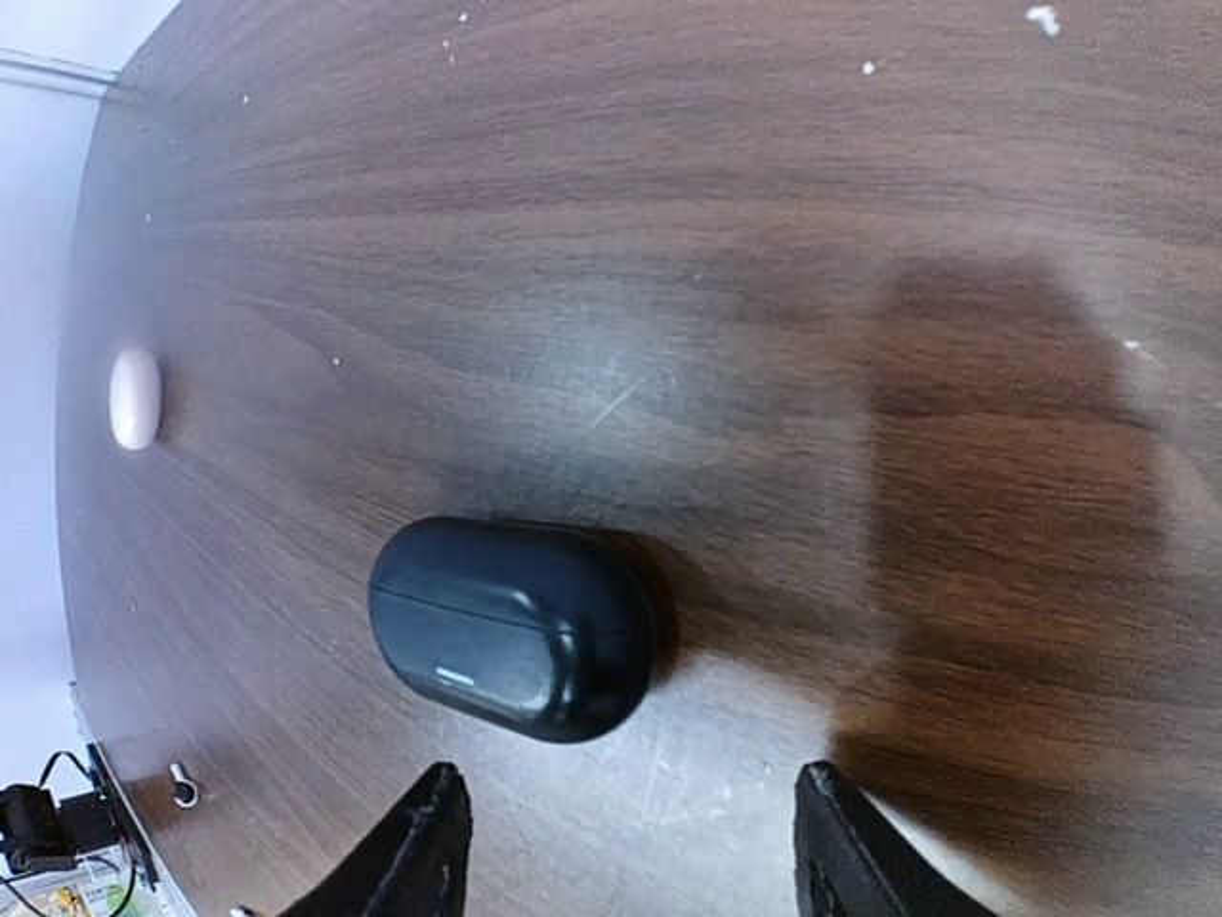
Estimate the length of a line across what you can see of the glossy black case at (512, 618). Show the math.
True size ≈ 3.6 cm
Endpoints: (500, 724), (524, 524)
Size in pixels = sqrt((524 - 500)^2 + (724 - 524)^2) = 201 px
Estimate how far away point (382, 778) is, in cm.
16.8
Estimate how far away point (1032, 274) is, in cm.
7.9
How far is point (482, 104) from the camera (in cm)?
13.7
